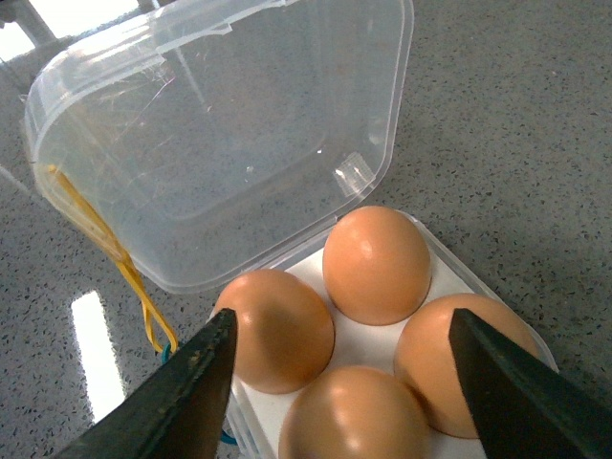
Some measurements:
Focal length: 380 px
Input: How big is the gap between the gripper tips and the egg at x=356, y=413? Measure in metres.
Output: 0.025
